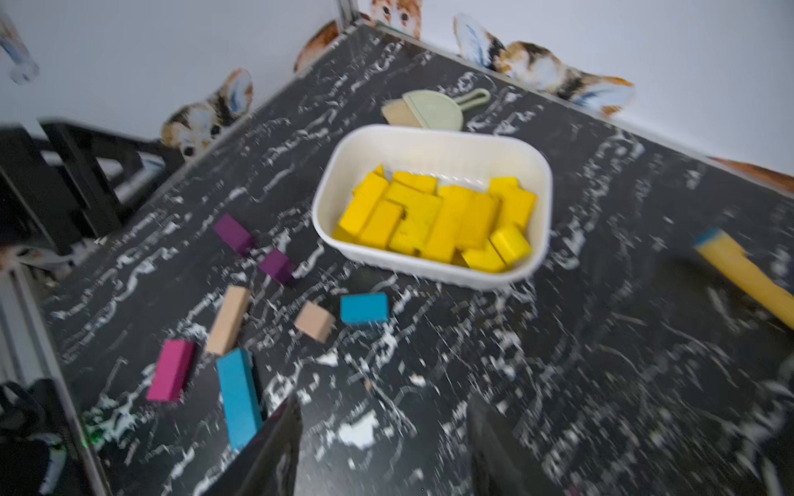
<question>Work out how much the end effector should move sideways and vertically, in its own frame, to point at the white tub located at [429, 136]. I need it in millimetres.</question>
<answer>Right: 50 millimetres; up: 54 millimetres</answer>
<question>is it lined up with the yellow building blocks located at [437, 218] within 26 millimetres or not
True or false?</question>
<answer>False</answer>
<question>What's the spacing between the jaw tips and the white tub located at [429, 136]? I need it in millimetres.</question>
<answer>307 millimetres</answer>
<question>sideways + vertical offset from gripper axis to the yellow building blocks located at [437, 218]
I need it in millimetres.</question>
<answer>Right: 56 millimetres; down: 21 millimetres</answer>
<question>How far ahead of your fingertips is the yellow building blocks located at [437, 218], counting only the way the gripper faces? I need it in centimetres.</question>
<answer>23.3 centimetres</answer>
